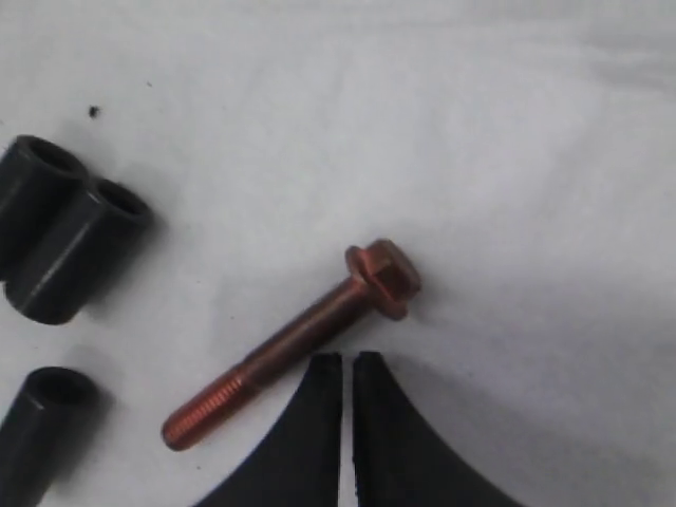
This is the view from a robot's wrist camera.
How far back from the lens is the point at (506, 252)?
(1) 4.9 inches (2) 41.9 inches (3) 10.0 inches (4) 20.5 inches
1

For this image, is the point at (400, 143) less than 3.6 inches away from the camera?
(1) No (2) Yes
1

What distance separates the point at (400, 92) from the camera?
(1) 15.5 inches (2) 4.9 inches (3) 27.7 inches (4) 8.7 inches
2

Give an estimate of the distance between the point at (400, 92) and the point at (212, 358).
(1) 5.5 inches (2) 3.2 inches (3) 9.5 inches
2

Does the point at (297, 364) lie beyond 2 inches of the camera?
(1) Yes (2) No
1

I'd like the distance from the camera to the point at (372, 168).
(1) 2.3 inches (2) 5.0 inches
2

